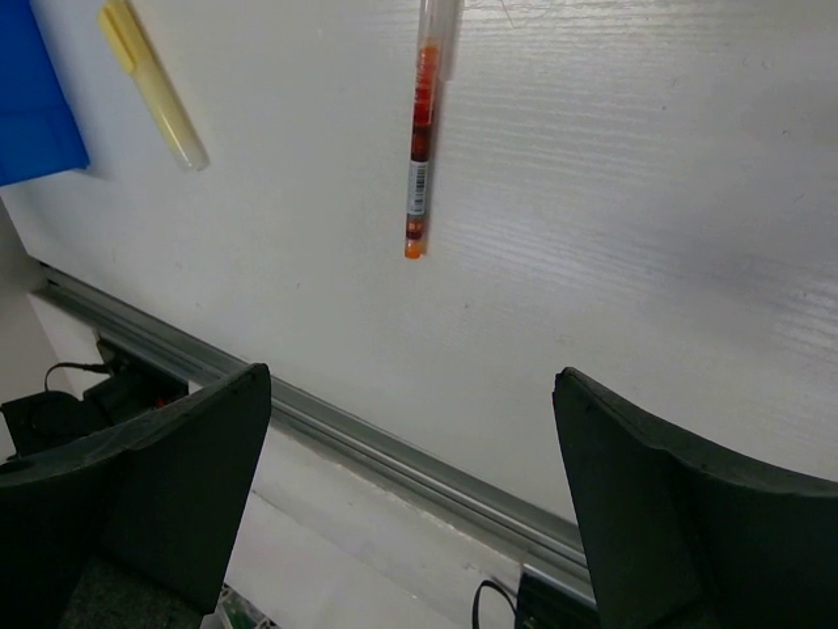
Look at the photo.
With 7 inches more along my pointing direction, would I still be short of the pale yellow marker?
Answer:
yes
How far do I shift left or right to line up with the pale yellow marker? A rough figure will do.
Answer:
left: 8 inches
